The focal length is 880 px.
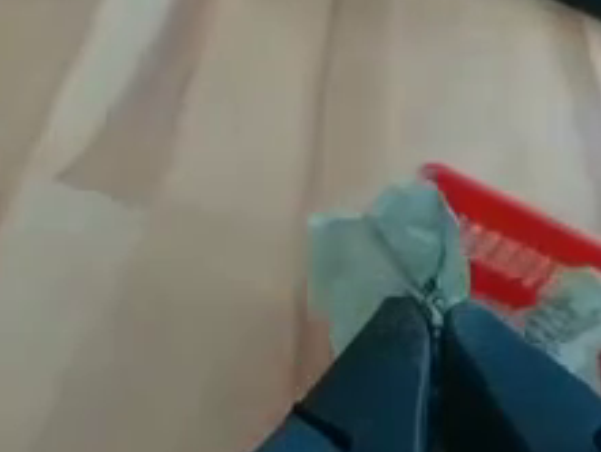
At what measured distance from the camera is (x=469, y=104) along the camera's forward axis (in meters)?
0.423

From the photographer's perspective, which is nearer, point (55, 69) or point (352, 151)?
point (55, 69)

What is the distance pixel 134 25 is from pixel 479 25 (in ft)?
0.675

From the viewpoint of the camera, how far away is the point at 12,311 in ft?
0.848

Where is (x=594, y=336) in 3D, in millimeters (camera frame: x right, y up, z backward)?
(76, -29, -226)

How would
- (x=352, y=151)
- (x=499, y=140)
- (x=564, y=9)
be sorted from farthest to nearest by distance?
1. (x=564, y=9)
2. (x=499, y=140)
3. (x=352, y=151)

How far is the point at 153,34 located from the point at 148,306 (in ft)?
0.435

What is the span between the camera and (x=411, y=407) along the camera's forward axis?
76 mm

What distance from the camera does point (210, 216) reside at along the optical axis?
0.311 metres

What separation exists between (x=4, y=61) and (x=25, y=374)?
4.90 inches

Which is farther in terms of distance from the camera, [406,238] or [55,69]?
[55,69]

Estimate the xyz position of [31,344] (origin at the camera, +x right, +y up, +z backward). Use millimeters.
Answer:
(-74, -33, -254)

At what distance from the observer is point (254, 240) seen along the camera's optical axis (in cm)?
31.2

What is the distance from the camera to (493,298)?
0.999ft

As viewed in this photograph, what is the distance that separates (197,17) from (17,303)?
0.167 metres

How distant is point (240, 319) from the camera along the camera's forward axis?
288mm

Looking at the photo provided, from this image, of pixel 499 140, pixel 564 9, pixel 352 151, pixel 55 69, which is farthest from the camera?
pixel 564 9

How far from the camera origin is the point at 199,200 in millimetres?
314

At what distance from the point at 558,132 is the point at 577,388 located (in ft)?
1.262

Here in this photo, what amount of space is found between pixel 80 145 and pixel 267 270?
7.7 cm

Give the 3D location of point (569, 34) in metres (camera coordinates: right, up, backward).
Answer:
(0.162, 0.115, -0.518)

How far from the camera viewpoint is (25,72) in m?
0.319

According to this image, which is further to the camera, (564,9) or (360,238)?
(564,9)
